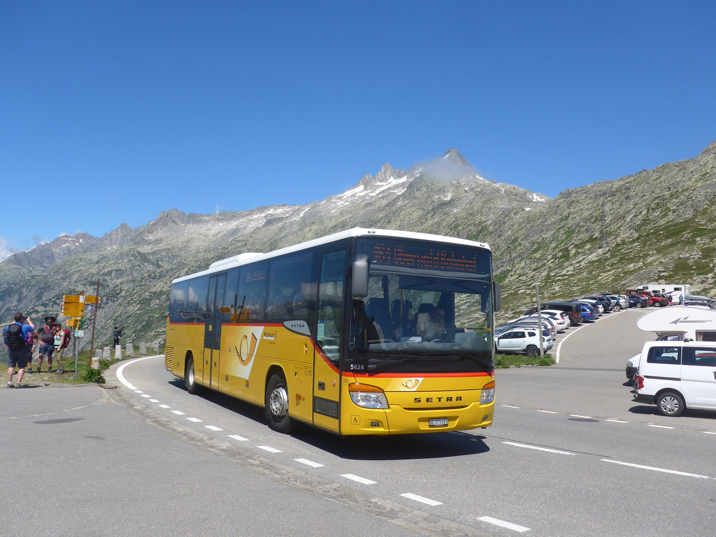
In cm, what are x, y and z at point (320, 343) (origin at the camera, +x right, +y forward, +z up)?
(-58, 908, -116)

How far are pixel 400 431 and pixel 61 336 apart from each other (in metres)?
23.6

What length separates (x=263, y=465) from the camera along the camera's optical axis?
784 centimetres

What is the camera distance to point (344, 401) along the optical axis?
8.31 metres

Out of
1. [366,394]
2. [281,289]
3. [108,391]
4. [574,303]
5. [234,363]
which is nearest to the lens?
[366,394]

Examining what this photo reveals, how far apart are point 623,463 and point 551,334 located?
1260 inches

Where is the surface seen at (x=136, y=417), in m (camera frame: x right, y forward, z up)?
(-4.55, 12.00, -3.05)

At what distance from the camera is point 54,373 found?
21.4 metres

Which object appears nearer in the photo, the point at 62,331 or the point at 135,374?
the point at 135,374

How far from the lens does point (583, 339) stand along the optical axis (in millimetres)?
42156

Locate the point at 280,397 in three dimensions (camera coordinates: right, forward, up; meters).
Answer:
(-1.41, 10.62, -2.34)

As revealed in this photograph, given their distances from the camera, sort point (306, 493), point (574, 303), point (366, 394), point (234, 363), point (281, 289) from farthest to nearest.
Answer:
point (574, 303) → point (234, 363) → point (281, 289) → point (366, 394) → point (306, 493)

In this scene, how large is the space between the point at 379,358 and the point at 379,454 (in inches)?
68.5

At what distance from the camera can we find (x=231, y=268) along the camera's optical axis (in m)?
14.0

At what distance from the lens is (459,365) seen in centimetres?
875

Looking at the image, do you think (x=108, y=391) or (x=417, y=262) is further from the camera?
(x=108, y=391)

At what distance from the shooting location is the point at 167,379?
2119cm

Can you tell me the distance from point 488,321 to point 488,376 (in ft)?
2.86

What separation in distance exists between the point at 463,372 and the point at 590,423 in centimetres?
538

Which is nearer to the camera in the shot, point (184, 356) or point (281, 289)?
point (281, 289)

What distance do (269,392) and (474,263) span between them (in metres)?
4.57

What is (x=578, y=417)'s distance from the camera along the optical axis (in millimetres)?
13492

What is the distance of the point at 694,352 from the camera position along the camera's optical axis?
14023mm
